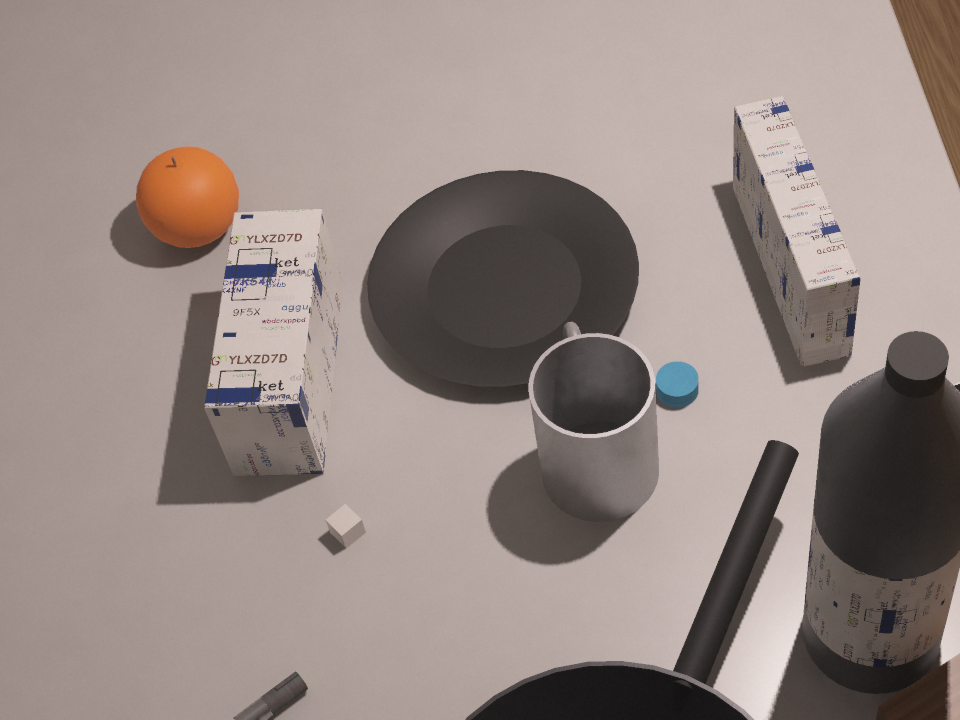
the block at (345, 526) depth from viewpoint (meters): 1.2
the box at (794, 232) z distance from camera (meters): 1.2
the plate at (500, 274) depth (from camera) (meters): 1.3
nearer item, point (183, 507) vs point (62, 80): point (183, 507)
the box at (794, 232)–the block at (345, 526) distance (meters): 0.4
